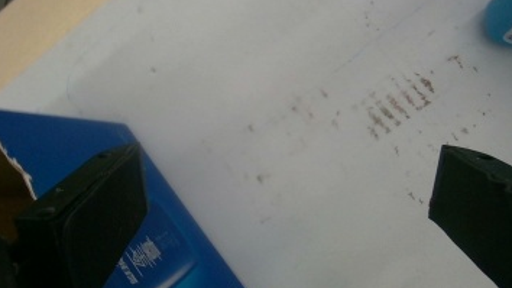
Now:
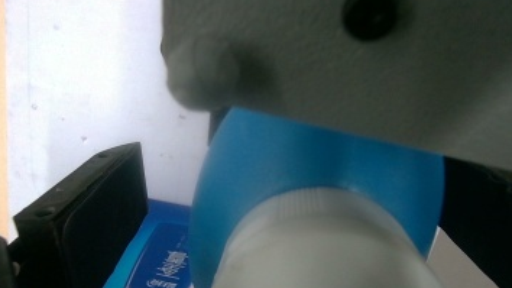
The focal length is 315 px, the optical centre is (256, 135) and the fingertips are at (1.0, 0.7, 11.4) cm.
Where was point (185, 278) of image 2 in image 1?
[160, 273]
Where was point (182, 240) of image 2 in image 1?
[166, 234]
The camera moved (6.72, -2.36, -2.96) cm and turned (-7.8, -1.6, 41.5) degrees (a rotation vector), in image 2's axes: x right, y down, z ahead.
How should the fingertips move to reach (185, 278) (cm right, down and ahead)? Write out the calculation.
Match in image 1: (160, 273)
Lens distortion: small
Corrected for the turn = (160, 273) rotated by (7.8, 1.6, -41.5) degrees = (268, 251)
Shift in x = 268 − 185 = 83 px
Pixels from centre = 268 − 256 = 12 px
Depth = (focal length × move right − pixels from centre × move ahead) ÷ shift = (315 × 6.72 − 12 × (-2.96)) ÷ 83 = (2116.8 − (-35.52)) ÷ 83 = 2152.32 ÷ 83 = 25.9 cm
Right of the camera = (x − centre x) × depth ÷ focal length = (185 − 256) × 25.9 ÷ 315 = -5.8 cm
Down from the camera = (y − centre y) × depth ÷ focal length = (278 − 135) × 25.9 ÷ 315 = 11.8 cm
Offset = (right, down, depth) − fingertips = (-5.8, 11.8, 25.9) − (1.0, 0.7, 11.4) = (-6.8, 11.1, 14.5) cm
Between the fingers? no
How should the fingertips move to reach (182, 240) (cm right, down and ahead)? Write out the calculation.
Match in image 1: (166, 234)
Lens distortion: small
Corrected for the turn = (166, 234) rotated by (7.8, 1.6, -41.5) degrees = (248, 221)
Shift in x = 248 − 182 = 66 px
Pixels from centre = 248 − 256 = -8 px
Depth = (focal length × move right − pixels from centre × move ahead) ÷ shift = (315 × 6.72 − (-8) × (-2.96)) ÷ 66 = (2116.8 − 23.68) ÷ 66 = 2093.12 ÷ 66 = 31.7 cm
Right of the camera = (x − centre x) × depth ÷ focal length = (182 − 256) × 31.7 ÷ 315 = -7.4 cm
Down from the camera = (y − centre y) × depth ÷ focal length = (240 − 135) × 31.7 ÷ 315 = 10.6 cm
Offset = (right, down, depth) − fingertips = (-7.4, 10.6, 31.7) − (1.0, 0.7, 11.4) = (-8.4, 9.9, 20.3) cm
Between the fingers? no
